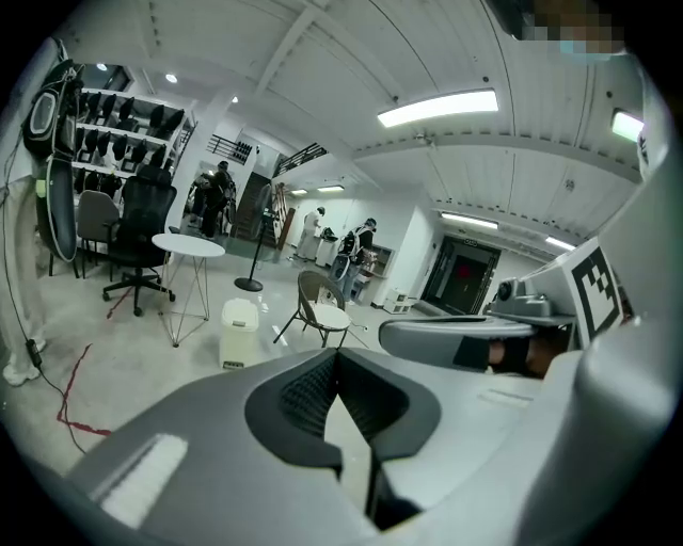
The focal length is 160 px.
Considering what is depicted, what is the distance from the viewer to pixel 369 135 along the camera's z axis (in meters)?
2.111

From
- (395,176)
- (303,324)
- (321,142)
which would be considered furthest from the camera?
(395,176)

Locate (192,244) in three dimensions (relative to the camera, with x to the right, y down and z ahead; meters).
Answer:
(-0.940, -0.161, 0.794)

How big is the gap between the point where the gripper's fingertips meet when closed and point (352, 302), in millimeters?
3209

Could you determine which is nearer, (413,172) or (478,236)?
(413,172)

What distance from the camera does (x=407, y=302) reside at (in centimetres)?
354.2

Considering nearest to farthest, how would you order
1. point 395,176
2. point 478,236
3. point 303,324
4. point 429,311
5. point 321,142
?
point 303,324 → point 321,142 → point 395,176 → point 478,236 → point 429,311

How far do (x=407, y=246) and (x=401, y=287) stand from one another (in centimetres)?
101.2

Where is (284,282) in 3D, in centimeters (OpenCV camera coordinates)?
(-103.9, 21.7, 281.7)

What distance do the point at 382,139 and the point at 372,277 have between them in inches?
100.43

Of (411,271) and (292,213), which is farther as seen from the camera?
(292,213)

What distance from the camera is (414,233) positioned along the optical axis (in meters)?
3.278

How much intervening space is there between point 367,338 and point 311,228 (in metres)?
3.330

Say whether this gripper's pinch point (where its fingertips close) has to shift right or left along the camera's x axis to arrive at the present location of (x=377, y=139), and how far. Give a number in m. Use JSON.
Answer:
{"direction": "right", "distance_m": 0.563}

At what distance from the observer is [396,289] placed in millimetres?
3369

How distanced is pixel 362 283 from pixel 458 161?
260.2 centimetres

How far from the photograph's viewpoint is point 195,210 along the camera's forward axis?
123.89 inches

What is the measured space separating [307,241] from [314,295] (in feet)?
10.846

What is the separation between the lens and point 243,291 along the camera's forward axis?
1864 millimetres

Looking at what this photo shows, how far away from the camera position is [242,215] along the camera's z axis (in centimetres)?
372.7

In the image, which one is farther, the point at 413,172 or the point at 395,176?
the point at 395,176

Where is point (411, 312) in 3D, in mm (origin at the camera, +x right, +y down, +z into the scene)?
(1816, 1121, 3926)

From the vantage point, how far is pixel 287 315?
180.1 cm

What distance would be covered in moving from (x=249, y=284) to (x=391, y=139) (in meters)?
3.026

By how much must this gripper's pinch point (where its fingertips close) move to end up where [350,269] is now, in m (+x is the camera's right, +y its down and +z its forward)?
(0.140, -0.068, 2.569)

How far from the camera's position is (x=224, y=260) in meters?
2.103

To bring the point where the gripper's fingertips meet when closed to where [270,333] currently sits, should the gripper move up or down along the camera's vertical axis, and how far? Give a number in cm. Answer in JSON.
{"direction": "down", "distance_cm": 53.4}
